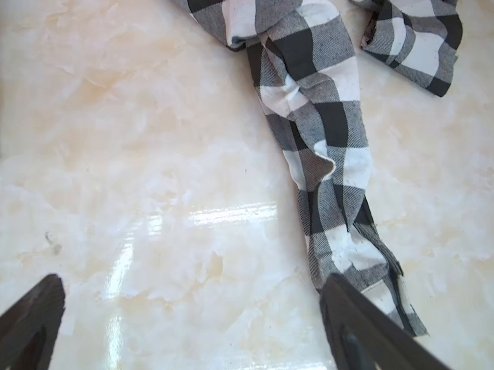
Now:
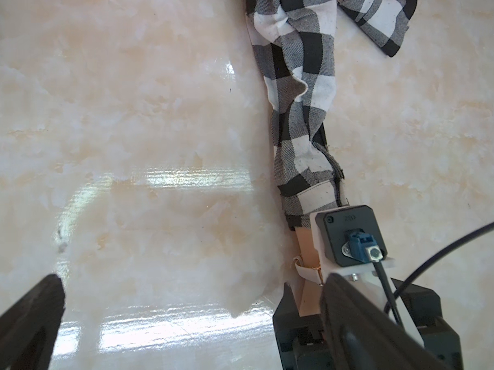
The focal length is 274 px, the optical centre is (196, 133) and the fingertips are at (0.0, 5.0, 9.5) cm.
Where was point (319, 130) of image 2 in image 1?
[361, 208]
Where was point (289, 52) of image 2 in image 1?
[306, 128]
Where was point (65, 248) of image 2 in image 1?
out of view
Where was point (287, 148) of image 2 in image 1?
[321, 244]
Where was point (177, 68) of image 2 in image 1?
[184, 156]
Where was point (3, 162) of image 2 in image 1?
[10, 290]
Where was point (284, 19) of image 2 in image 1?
[295, 89]
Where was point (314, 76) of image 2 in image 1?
[342, 149]
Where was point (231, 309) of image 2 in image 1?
out of view
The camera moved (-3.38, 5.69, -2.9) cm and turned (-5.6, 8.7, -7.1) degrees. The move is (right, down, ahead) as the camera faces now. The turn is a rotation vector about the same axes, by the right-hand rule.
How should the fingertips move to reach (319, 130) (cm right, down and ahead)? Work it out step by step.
Same point in image 1: (361, 208)
Lens distortion: small
Corrected for the turn = (361, 208) rotated by (5.6, -8.7, 7.1) degrees = (298, 191)
Shift in y = 191 - 130 = 61 px
Pixels from centre = 191 - 133 = 58 px
Depth = (focal length * move down - pixels from centre * move ahead) / shift = (274 * 5.69 - 58 * (-2.9)) / 61 = (1559.06 - (-168.2)) / 61 = 1727.26 / 61 = 28.3 cm
Right of the camera = (x - centre x) * depth / focal length = (319 - 196) * 28.3 / 274 = 12.7 cm
Down from the camera = (y - centre y) * depth / focal length = (130 - 133) * 28.3 / 274 = -0.3 cm
Offset = (right, down, depth) - fingertips = (12.7, -0.3, 28.3) - (0.0, 5.0, 9.5) = (12.7, -5.3, 18.8) cm
If I closed now, would that point be between the fingertips? no
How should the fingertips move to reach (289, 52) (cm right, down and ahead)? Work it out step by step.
Same point in image 1: (306, 128)
Lens distortion: small, but non-square pixels can throw off triangulation
Estimated depth ≈ 26.8 cm
Right of the camera ≈ 9.1 cm
Down from the camera ≈ -7.4 cm
Offset = (right, down, depth) - fingertips = (9.1, -7.4, 26.8) - (0.0, 5.0, 9.5) = (9.1, -12.4, 17.3) cm
If I closed now, would that point be between the fingertips? no
